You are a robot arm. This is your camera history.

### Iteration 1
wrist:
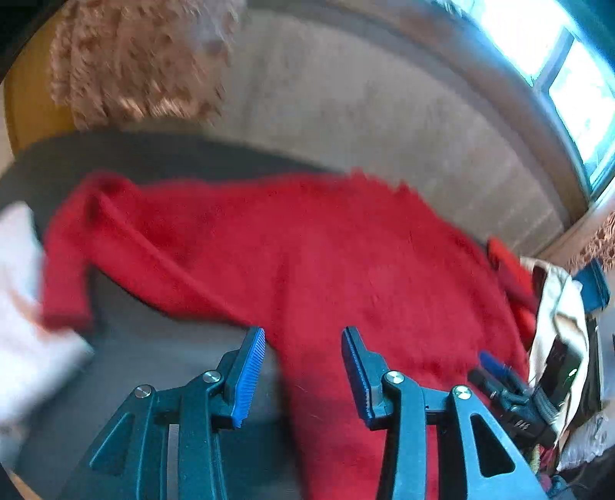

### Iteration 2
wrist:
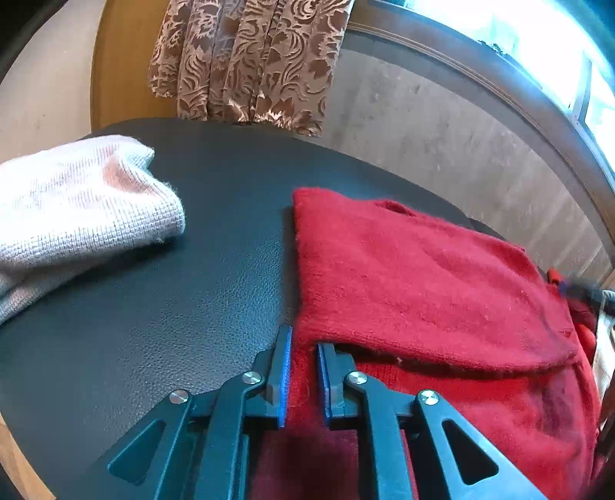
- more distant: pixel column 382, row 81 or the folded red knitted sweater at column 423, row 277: pixel column 382, row 81
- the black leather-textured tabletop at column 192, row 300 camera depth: 12 centimeters
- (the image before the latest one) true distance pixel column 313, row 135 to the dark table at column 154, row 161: 35 centimeters
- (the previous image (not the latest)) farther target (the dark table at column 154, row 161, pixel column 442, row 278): pixel column 442, row 278
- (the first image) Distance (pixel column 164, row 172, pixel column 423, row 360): 38 centimeters
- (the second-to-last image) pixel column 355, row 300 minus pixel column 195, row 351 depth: 6 centimeters
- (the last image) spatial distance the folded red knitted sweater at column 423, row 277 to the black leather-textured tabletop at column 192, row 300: 15 centimeters
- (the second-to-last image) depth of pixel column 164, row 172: 26 centimeters
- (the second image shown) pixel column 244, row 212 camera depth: 19 centimeters
